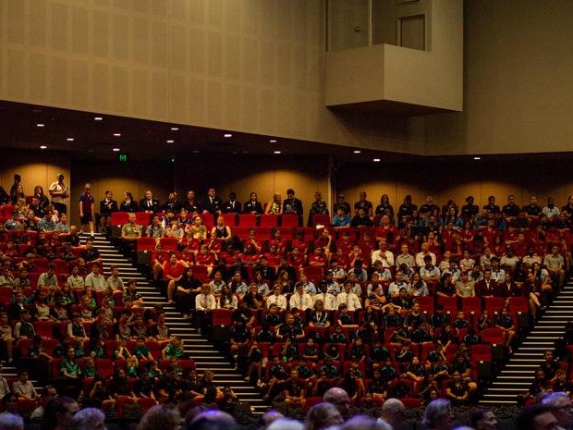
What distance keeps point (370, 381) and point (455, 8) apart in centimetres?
1038

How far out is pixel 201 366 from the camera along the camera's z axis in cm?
1874

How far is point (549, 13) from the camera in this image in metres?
24.6

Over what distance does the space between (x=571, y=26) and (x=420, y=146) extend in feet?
13.4

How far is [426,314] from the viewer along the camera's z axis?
18992mm

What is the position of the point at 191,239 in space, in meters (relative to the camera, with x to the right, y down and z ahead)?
(-1.75, 0.45, 22.37)

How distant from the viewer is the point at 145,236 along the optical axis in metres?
22.7

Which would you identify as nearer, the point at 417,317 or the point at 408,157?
the point at 417,317

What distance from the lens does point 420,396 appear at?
16573 mm

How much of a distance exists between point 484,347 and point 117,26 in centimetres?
868

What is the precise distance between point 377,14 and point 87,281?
9.37 metres

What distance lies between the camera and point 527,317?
63.9 ft

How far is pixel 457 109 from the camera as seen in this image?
24721 mm

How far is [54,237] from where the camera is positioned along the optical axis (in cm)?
2096

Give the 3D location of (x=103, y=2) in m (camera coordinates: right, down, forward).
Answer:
(-3.19, -3.70, 21.08)

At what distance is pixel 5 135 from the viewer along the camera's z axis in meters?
24.8

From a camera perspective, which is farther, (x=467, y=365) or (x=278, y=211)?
(x=278, y=211)

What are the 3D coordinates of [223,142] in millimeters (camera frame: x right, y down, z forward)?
(-1301, -1488, 24829)

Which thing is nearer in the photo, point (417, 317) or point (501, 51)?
point (417, 317)

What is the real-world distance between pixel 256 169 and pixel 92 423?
67.8 feet

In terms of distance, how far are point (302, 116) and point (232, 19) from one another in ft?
8.11
